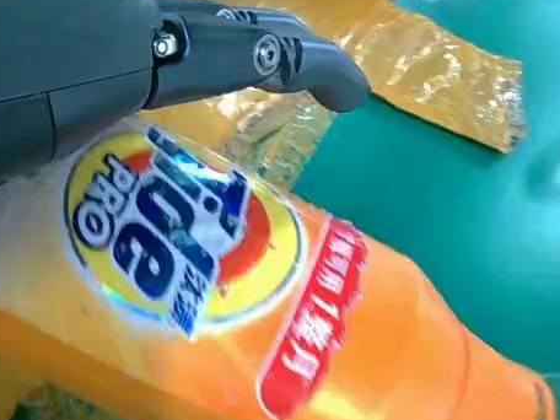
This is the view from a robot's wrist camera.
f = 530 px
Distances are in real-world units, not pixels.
[INFO] direct distance the spot at 491,157–the spot at 466,294: 9.9 centimetres.
[INFO] the spot at 340,4 depth estimate: 34.1 centimetres.
[INFO] the spot at 466,294 vs the spot at 522,149 farther: The spot at 522,149.
